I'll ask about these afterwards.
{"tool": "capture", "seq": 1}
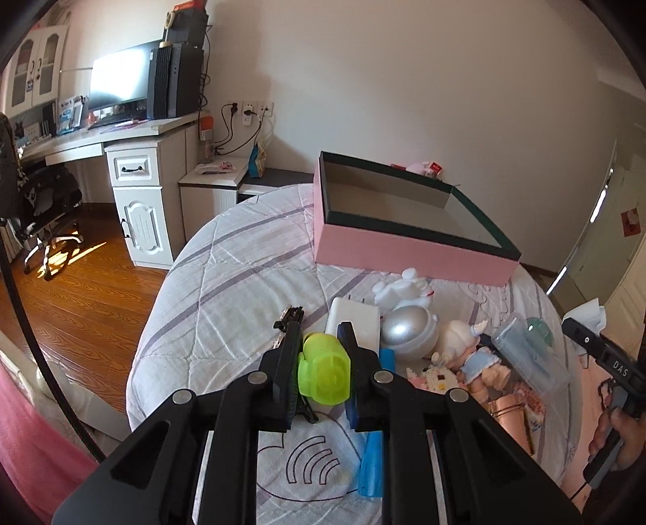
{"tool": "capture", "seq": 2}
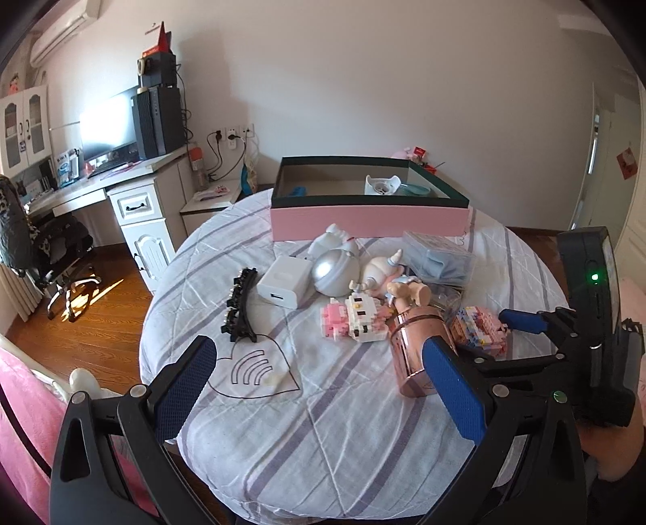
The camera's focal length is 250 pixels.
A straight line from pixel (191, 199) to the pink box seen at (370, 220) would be 46.9 inches long.
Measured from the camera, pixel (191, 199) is 46.8 inches away.
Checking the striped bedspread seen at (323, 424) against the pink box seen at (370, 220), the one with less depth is the striped bedspread.
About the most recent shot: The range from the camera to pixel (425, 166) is 52.2 inches.
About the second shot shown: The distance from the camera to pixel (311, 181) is 19.5 inches.
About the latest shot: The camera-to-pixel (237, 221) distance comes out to 14.1 inches.
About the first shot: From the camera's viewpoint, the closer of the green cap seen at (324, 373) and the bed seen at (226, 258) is the green cap.
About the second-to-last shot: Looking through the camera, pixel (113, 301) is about 35.0 inches away.
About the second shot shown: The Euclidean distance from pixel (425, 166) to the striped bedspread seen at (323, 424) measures 60.1 inches.
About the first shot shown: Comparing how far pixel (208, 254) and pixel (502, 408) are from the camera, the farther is pixel (208, 254).
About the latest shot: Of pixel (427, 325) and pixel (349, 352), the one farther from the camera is pixel (349, 352).
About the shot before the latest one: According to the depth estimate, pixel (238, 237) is 10.0 inches from the camera.
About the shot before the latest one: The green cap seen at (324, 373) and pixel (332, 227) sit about 6.5 inches from each other.
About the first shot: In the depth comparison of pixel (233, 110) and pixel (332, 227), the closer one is pixel (332, 227).
